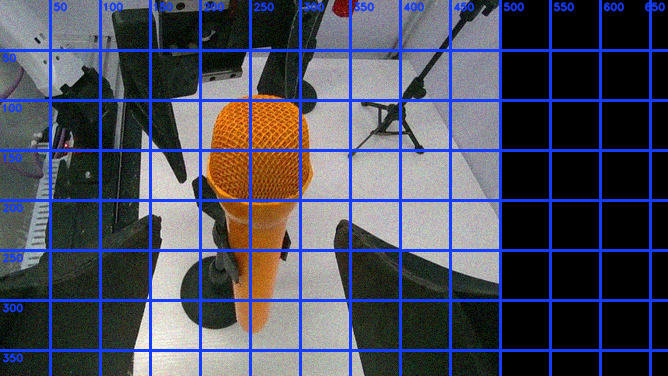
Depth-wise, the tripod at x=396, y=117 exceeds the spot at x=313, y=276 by 0.107 meters.
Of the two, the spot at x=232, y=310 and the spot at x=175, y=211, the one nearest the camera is the spot at x=232, y=310.
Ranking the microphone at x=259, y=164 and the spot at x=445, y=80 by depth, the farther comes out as the spot at x=445, y=80.
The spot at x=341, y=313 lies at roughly 0.486 meters from the camera.
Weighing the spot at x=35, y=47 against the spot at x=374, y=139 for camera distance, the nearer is the spot at x=35, y=47.
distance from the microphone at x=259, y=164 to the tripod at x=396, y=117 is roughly 0.587 meters
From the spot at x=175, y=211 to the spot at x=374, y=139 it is 0.455 meters.
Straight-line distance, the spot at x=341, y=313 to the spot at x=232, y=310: 0.175 meters.
